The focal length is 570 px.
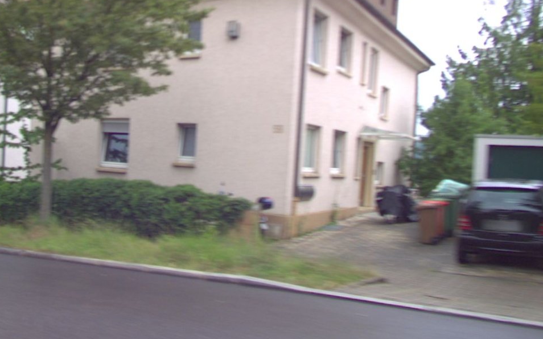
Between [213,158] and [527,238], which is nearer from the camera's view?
[527,238]

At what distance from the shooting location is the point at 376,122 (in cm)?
2093

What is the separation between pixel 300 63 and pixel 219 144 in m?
2.90

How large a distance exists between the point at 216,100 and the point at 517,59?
20.4 m

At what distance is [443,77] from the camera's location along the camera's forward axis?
34.3 metres

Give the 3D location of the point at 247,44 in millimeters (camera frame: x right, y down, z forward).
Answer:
(-625, -3145, 14784)

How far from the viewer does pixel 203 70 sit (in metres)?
15.4

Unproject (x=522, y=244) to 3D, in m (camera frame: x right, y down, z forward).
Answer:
(4.31, 1.27, 10.95)

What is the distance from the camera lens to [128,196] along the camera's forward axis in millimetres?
13810

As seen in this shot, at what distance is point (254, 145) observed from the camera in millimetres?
14691

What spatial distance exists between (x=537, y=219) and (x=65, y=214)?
1068 cm

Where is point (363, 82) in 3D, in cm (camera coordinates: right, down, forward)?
(290, -274, 1916)

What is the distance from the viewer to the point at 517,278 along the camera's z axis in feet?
34.0

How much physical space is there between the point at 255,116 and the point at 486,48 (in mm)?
22117

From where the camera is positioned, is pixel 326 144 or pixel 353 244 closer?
pixel 353 244

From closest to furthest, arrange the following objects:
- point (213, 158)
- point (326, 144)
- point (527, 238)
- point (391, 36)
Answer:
point (527, 238) < point (213, 158) < point (326, 144) < point (391, 36)

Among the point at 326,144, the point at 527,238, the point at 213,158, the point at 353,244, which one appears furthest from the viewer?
the point at 326,144

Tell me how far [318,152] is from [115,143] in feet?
29.1

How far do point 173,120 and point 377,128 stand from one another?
7.41 meters

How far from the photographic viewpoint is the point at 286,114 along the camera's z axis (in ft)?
47.1

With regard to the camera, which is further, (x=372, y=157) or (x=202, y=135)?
(x=372, y=157)

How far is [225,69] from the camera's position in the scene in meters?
15.1

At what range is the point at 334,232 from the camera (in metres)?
15.5
